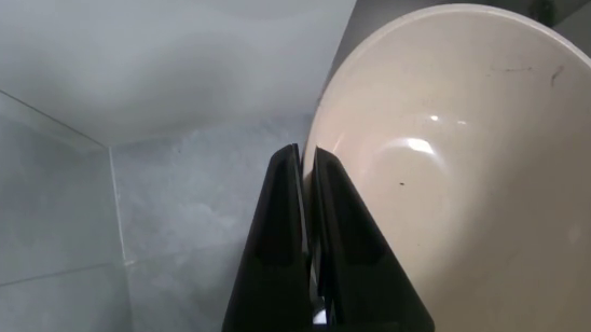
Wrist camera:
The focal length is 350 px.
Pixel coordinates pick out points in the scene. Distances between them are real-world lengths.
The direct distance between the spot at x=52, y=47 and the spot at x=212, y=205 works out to 43.9 cm.
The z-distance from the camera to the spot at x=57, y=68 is 34.2 cm.
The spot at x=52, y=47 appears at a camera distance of 31.0 cm.
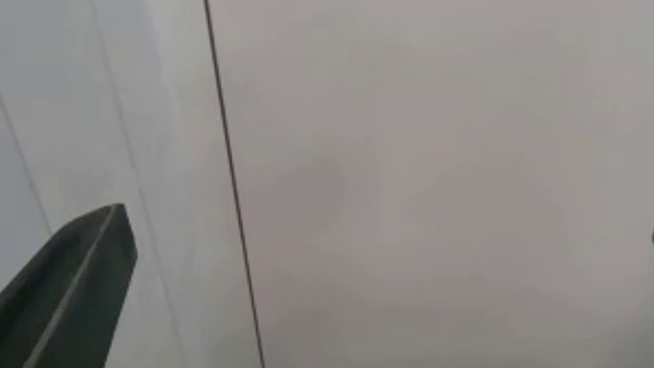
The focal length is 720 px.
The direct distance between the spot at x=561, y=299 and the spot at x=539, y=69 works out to 26.7 cm.
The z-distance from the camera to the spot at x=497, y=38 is 52.8 cm.
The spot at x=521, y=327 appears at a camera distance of 72.7 cm.
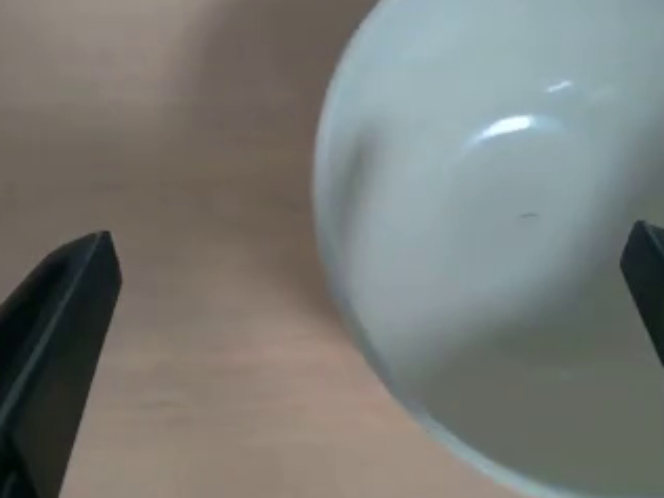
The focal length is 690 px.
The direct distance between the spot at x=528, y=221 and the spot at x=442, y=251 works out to 3.2 cm.
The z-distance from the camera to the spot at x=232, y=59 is 24.1 cm.
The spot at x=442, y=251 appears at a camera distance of 22.8 cm.
